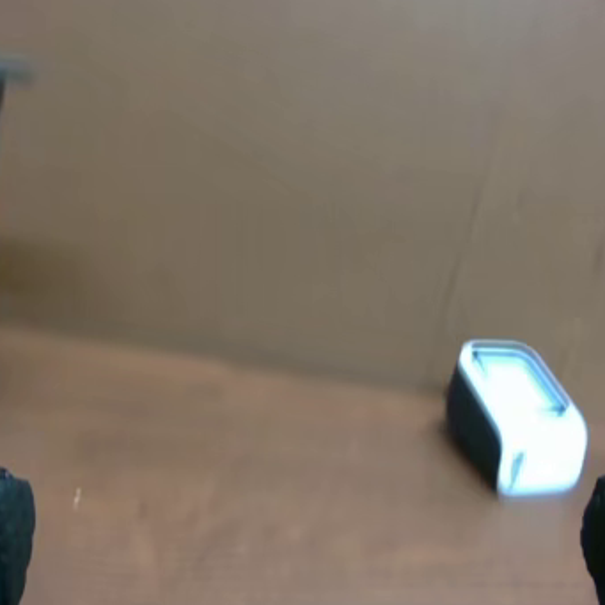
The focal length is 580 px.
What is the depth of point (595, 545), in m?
0.093
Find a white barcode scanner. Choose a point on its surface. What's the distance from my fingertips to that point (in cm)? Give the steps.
Where the fingertips would meet: at (295, 502), depth ≈ 9.5 cm
White barcode scanner: at (515, 419), depth ≈ 48.7 cm
Forward = object depth − fingertip depth = 48.7 − 9.5 = 39.2 cm
Right of the fingertips ≈ 18.2 cm
Down from the fingertips ≈ 6.9 cm
Straight-line distance = √(forward² + right² + down²) = √(39.2² + 18.2² + 6.9²) = 43.8 cm
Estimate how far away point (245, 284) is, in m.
0.636
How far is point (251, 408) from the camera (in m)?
0.560
